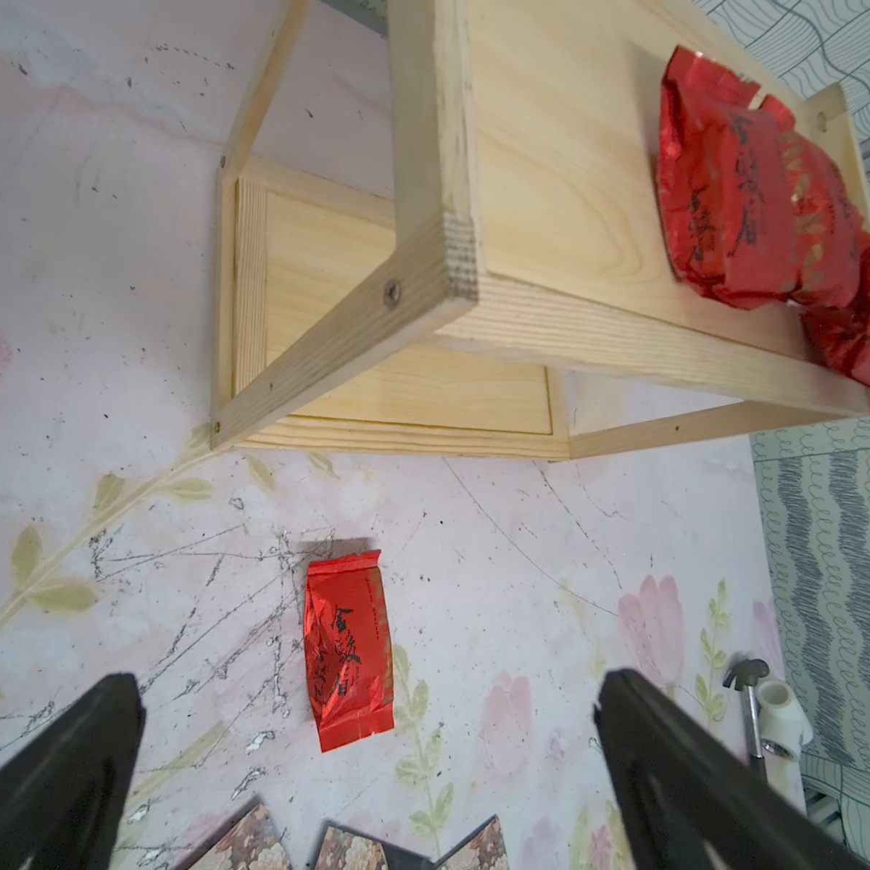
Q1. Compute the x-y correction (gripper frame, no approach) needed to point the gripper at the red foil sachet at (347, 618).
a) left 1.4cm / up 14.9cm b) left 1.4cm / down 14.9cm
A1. b

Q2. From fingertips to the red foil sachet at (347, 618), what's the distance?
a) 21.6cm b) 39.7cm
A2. a

